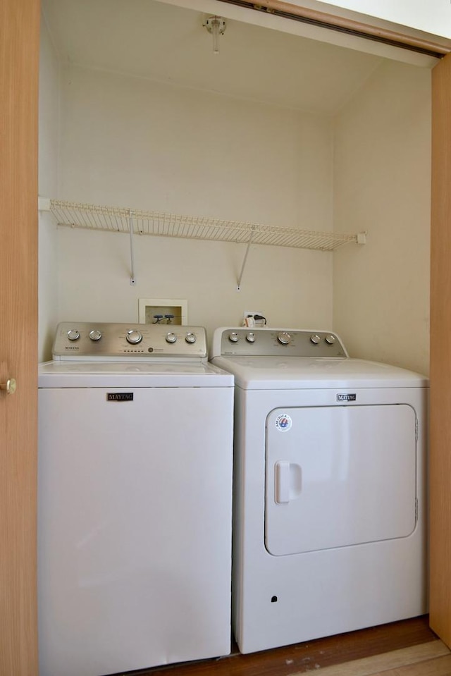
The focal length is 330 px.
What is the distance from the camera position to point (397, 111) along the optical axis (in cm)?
166

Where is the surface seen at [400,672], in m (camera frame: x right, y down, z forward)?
(0.58, 1.11, 1.10)

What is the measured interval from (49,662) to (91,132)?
2318mm

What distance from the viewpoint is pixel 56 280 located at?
180 cm

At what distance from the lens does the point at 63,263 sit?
6.09 feet

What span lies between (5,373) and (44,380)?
0.19 m

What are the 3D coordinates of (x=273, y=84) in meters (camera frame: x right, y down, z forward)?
(0.29, -1.50, 1.97)

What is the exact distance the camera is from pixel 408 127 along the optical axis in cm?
159

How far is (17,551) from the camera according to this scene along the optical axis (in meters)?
0.90

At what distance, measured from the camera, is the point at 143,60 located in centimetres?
182

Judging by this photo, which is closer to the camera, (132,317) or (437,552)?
(437,552)

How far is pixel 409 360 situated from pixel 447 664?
110 cm

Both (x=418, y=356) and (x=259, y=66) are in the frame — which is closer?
(x=418, y=356)

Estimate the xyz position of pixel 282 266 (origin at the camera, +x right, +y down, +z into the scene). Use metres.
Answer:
(0.38, -0.47, 2.18)

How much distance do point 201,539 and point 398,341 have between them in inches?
49.6

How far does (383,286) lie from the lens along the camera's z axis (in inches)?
69.4

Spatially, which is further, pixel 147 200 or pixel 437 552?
pixel 147 200

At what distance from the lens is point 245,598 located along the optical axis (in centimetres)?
113

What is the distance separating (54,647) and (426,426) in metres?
1.49

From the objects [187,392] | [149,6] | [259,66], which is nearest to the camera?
[187,392]

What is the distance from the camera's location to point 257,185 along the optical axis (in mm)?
2121

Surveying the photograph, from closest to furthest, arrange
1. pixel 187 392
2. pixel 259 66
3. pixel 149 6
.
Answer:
pixel 187 392, pixel 149 6, pixel 259 66

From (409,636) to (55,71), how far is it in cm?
300
